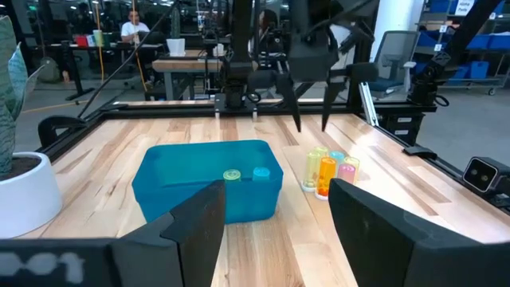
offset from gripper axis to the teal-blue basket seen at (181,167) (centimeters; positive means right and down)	(-13.4, 12.0)
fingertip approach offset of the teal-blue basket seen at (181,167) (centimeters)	28.5
